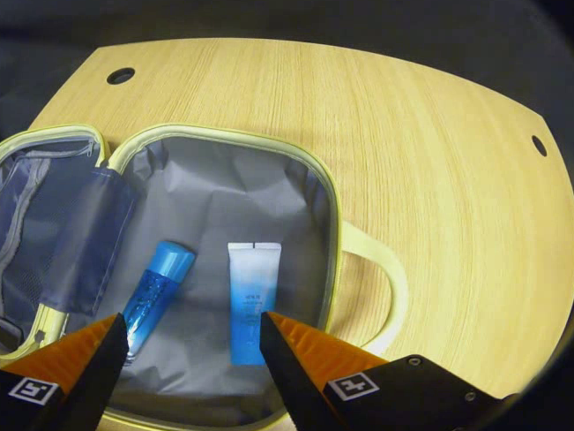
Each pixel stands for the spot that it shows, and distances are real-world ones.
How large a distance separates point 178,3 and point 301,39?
0.752ft

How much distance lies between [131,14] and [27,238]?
1.516 ft

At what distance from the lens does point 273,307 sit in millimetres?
237

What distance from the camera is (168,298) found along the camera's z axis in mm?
225

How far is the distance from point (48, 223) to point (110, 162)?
0.373 feet

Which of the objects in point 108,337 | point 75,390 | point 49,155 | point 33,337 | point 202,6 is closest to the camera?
point 75,390

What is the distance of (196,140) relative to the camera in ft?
0.851

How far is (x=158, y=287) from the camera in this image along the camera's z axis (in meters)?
0.218

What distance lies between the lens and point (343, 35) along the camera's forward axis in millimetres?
403

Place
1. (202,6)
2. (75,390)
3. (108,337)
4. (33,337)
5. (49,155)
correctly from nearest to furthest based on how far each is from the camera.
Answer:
1. (75,390)
2. (108,337)
3. (33,337)
4. (49,155)
5. (202,6)

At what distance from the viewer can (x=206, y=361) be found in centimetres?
21.6

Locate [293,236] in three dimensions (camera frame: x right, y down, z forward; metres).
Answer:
(0.007, 0.022, 0.272)

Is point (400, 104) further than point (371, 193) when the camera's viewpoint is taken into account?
Yes

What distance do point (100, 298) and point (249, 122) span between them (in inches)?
11.75

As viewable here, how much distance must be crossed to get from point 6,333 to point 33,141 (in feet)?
0.896

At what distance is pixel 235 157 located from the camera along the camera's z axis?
268mm

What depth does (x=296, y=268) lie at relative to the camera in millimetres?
257

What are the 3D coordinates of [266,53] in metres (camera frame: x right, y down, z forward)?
(-0.011, -0.318, 0.426)

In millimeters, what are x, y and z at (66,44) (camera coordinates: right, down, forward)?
(-418, -416, 350)

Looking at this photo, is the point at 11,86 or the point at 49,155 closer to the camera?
the point at 49,155

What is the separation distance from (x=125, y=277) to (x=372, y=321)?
0.251 metres

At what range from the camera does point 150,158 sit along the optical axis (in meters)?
0.267
